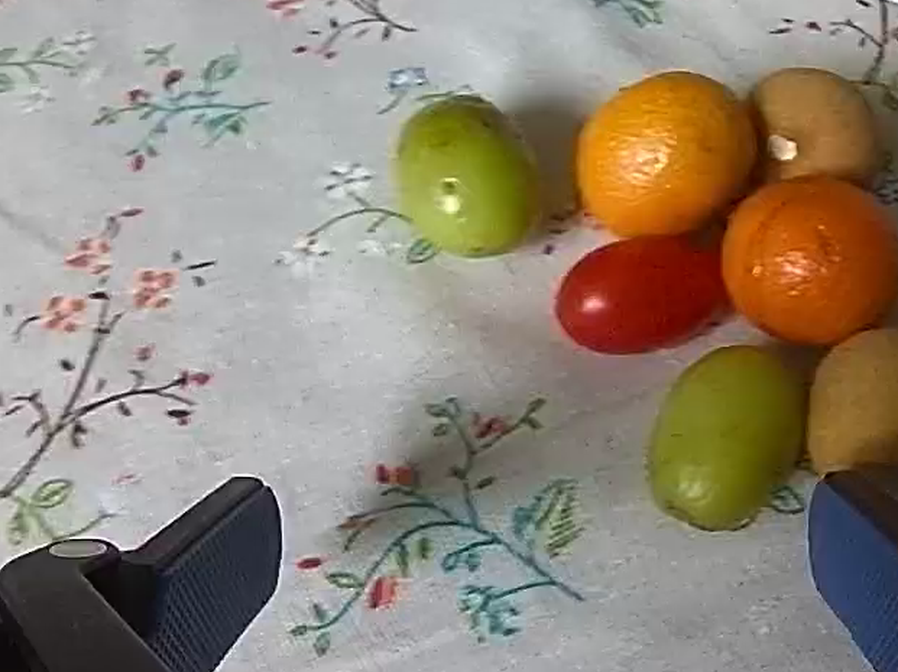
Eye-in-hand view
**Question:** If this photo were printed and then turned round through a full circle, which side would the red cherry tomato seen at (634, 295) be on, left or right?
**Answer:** Right.

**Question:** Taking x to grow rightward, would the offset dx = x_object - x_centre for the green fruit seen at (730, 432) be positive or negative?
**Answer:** Positive.

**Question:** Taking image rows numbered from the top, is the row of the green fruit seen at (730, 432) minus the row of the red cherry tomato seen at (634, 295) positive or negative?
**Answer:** Positive.

